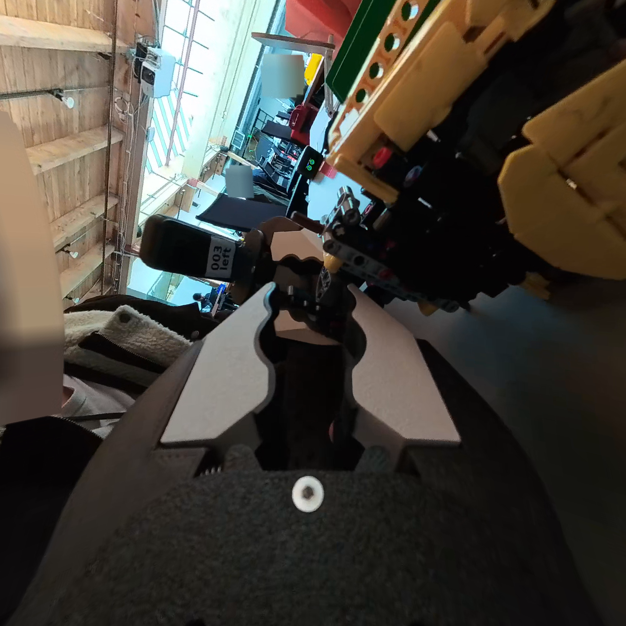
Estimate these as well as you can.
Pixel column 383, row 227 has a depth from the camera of 100 mm.
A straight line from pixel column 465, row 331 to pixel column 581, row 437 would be 69 mm long.
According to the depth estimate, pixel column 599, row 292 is 109 mm from the camera.
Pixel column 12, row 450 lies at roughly 246 mm from the camera.
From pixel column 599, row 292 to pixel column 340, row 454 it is 176 mm.
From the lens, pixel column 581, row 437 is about 98 mm away.
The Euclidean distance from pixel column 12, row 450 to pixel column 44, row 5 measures 4895 mm.
